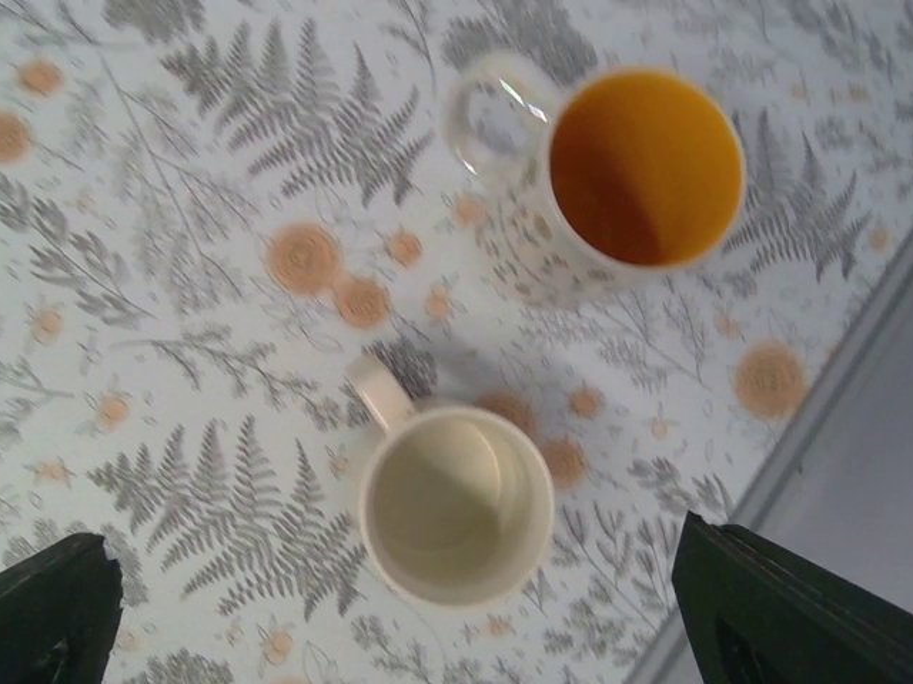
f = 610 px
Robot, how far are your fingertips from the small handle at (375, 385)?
18.6 cm

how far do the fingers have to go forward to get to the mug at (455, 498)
20.3 cm

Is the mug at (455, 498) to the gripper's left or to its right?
right

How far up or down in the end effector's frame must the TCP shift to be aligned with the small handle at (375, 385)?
down: 6.4 cm

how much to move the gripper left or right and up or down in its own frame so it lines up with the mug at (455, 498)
right: 2.5 cm, down: 15.2 cm

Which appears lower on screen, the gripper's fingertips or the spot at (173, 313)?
the gripper's fingertips

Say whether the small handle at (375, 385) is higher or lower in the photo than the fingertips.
higher

